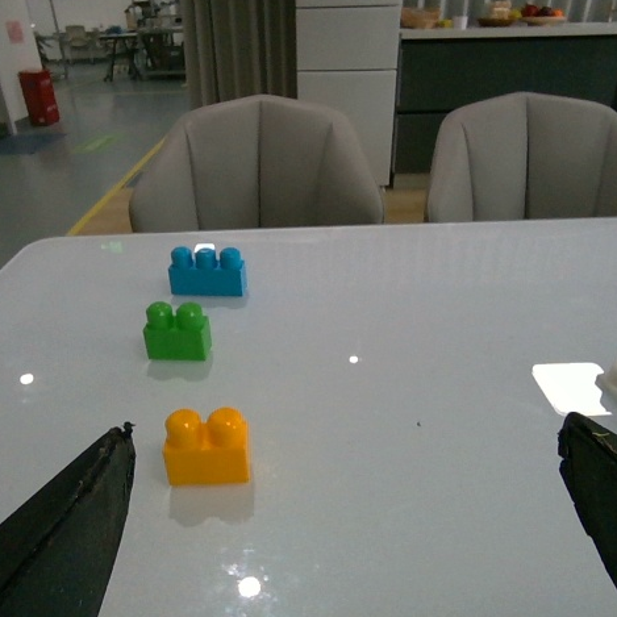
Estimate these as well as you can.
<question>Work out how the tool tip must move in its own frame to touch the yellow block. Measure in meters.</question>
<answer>It needs 0.066 m to the left, 0.218 m down and 0.213 m forward.</answer>
